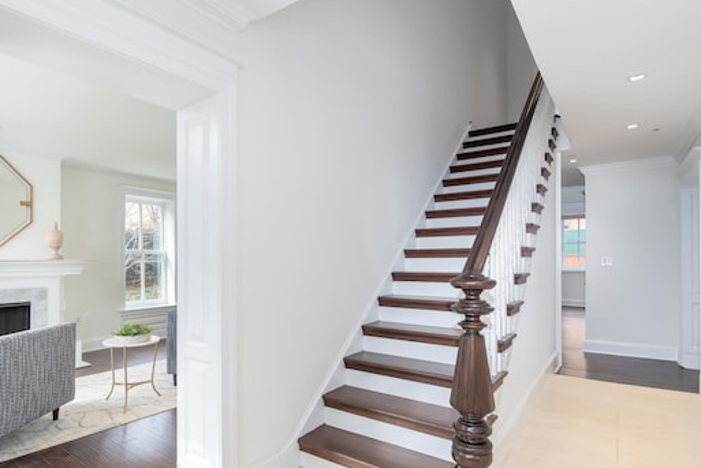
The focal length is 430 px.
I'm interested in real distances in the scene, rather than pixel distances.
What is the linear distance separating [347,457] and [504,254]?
1.52m

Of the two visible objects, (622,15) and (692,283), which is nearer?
(622,15)

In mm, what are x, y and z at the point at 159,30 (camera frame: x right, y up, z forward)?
(-788, 834, 1719)

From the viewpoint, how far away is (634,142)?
4.74 metres

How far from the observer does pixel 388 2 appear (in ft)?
11.7

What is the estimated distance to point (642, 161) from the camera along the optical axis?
18.1 ft

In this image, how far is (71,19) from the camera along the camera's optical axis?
4.65 ft

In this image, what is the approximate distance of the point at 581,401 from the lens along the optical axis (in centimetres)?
346

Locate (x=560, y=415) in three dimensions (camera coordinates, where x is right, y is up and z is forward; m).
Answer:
(1.51, -1.32, 3.17)

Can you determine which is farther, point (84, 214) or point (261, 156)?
point (84, 214)

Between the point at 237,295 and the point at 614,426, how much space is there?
2.74 meters

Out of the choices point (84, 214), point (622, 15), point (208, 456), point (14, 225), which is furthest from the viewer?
point (84, 214)

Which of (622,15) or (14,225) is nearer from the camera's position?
(622,15)

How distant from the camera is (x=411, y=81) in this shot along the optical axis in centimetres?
394

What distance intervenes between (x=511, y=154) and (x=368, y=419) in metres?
1.91

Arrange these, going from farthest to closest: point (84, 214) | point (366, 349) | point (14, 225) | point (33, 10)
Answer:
1. point (84, 214)
2. point (14, 225)
3. point (366, 349)
4. point (33, 10)

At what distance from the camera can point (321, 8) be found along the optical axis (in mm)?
2717

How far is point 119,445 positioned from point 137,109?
2.66 m

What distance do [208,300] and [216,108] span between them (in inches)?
36.1

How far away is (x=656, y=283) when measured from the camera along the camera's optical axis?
5.49 metres

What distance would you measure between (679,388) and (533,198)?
96.9 inches

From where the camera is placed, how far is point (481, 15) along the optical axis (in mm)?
6059

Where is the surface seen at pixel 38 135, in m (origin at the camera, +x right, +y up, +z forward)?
(-3.13, 0.99, 4.07)
